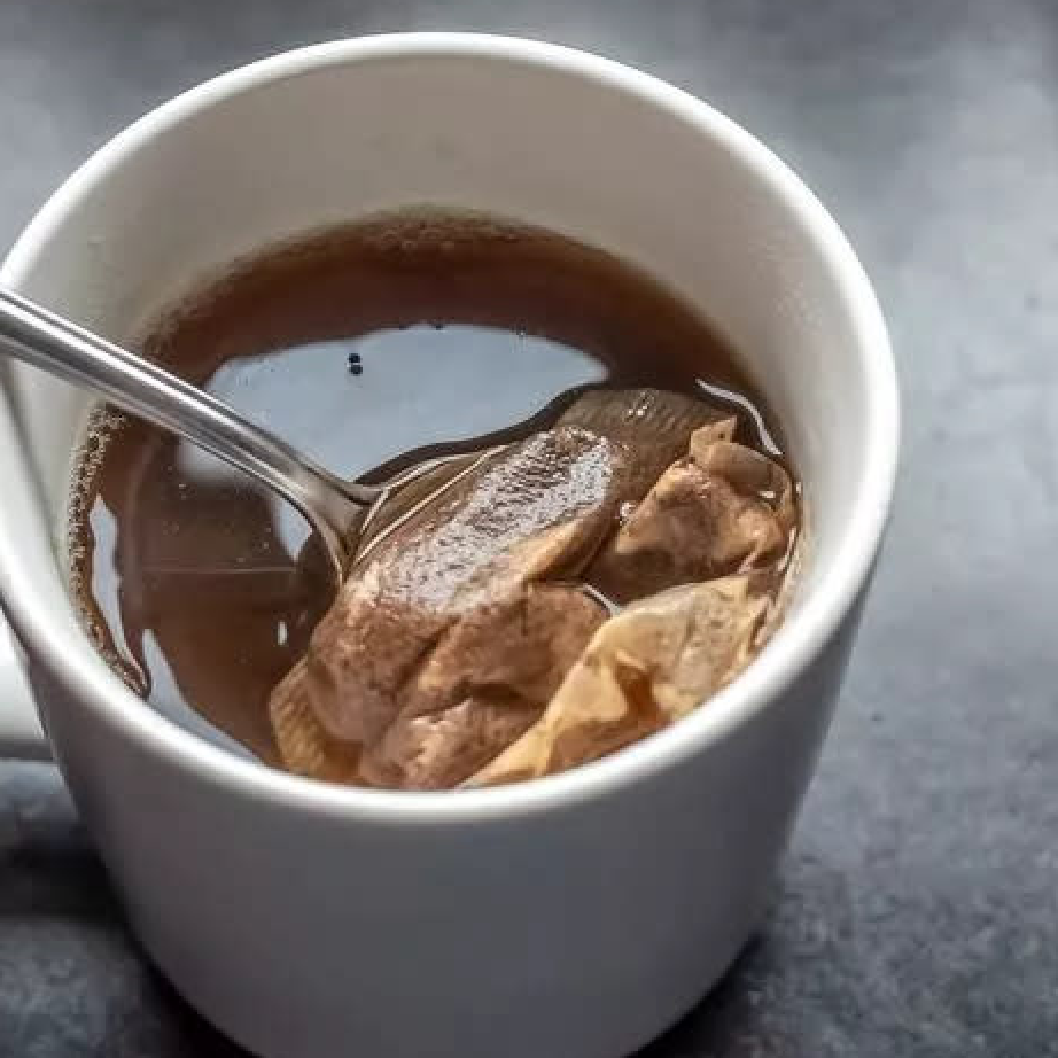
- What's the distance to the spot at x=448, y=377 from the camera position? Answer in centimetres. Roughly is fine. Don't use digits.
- thirty-six centimetres
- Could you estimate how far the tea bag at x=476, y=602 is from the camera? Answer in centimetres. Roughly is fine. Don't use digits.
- thirty-three centimetres
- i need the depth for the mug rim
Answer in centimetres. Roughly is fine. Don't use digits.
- twenty-nine centimetres
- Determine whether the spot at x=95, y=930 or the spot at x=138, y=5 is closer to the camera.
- the spot at x=95, y=930
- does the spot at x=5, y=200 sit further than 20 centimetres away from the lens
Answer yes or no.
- yes
